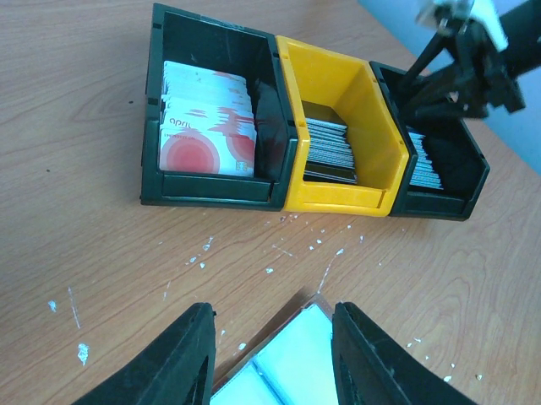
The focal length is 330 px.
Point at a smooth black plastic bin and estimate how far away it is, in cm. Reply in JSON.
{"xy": [184, 37], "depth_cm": 32.8}
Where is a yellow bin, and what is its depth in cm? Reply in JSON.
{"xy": [322, 76], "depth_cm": 39.6}
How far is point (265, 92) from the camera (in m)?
0.327
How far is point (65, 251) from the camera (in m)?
0.241
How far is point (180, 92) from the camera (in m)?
0.324
